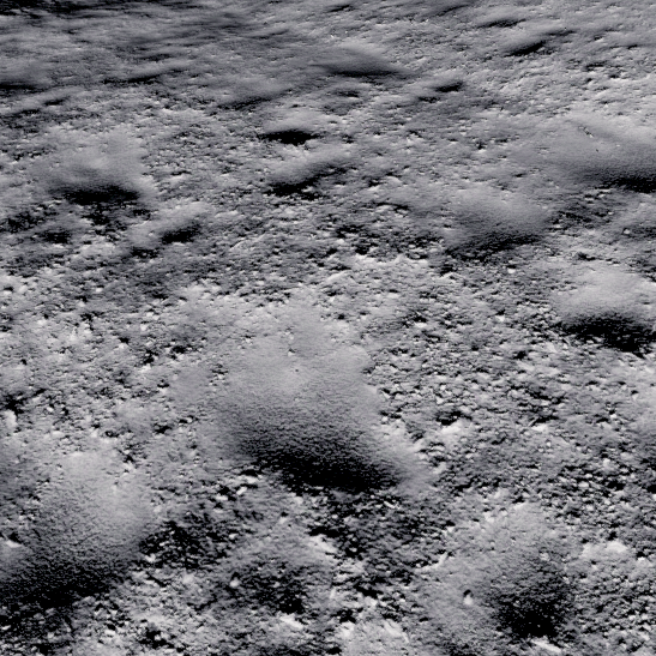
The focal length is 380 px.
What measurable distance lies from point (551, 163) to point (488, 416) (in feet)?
9.91

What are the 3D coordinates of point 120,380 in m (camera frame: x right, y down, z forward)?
(-1.67, 0.43, 3.05)

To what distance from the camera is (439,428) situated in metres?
2.62

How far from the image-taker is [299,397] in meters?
2.83

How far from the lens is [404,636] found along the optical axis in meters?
2.00

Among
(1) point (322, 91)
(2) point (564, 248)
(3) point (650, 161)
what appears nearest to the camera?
(2) point (564, 248)

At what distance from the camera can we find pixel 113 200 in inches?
175

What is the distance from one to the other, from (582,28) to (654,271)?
4.62 meters

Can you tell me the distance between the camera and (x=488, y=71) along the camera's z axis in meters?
5.40

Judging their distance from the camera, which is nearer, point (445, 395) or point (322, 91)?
point (445, 395)

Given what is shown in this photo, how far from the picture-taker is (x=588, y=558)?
2.11 metres

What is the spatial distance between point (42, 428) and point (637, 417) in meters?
4.22

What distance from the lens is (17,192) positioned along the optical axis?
4.67 m

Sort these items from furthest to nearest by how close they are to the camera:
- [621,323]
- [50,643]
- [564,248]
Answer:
[564,248], [621,323], [50,643]

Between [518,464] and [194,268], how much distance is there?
315 cm

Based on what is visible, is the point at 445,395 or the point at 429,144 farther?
the point at 429,144

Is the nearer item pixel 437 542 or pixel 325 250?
pixel 437 542

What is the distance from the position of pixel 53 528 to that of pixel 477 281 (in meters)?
3.62

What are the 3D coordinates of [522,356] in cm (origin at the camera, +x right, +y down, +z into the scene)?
(144, 22, 286)

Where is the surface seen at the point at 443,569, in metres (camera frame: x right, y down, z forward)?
(0.66, 1.38, 2.16)

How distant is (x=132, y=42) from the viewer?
305 inches

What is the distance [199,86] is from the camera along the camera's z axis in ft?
19.5

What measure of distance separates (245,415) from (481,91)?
16.9 ft
